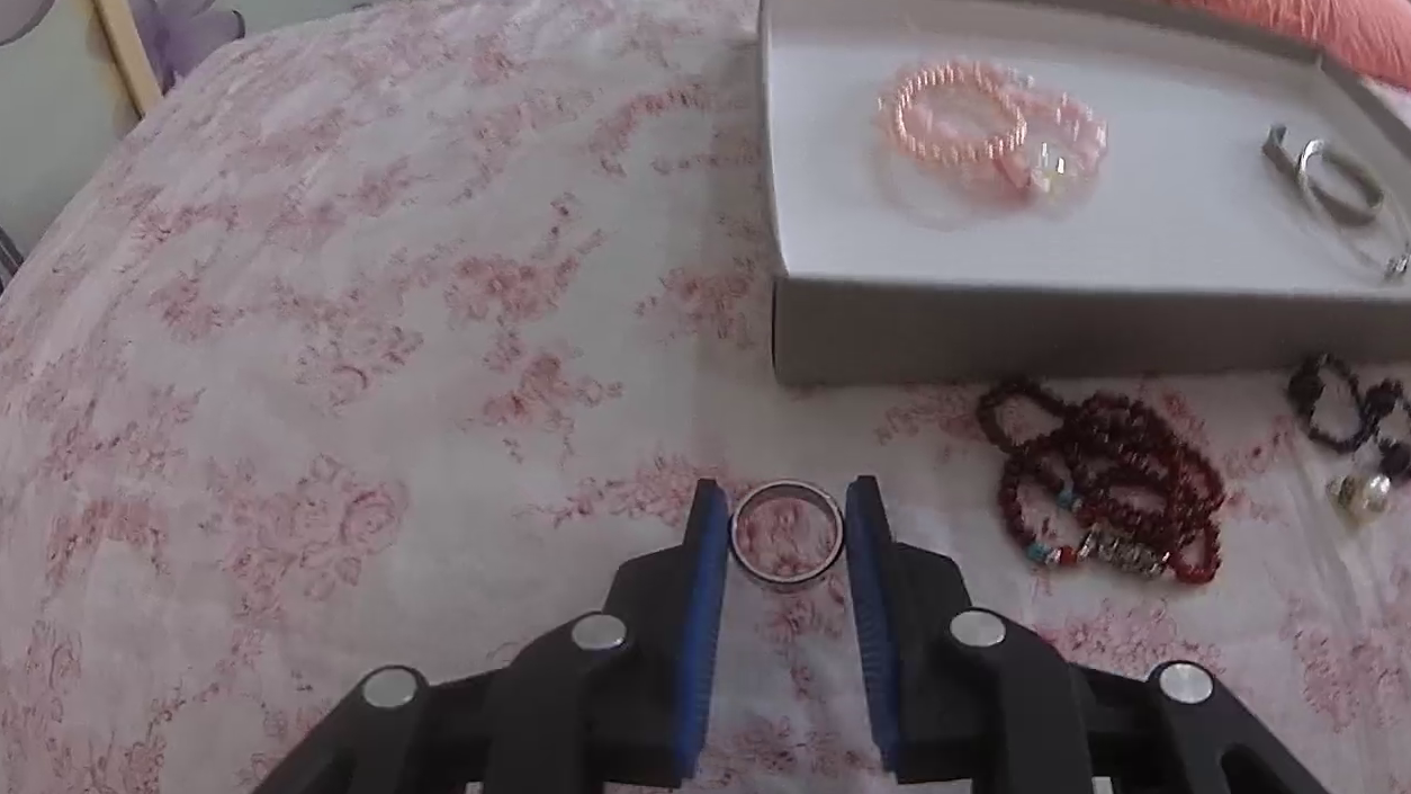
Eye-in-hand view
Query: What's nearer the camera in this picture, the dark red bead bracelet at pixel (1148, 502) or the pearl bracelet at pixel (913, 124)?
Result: the dark red bead bracelet
